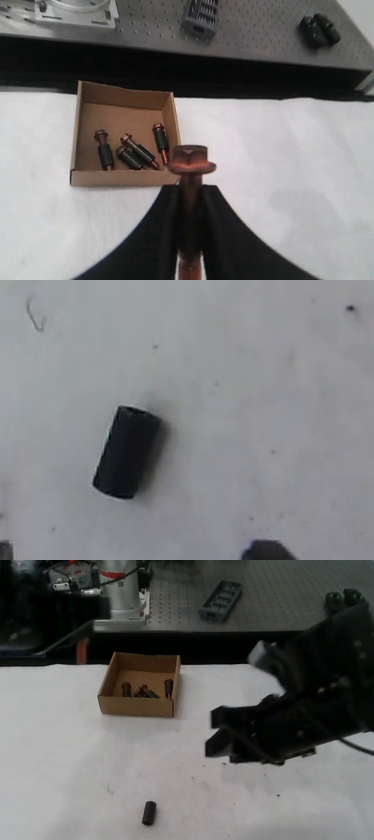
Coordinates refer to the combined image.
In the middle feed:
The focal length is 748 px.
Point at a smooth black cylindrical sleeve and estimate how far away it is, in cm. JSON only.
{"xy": [125, 452], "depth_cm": 28.9}
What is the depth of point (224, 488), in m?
0.28
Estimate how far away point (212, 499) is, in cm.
27.9
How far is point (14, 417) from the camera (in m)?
0.34
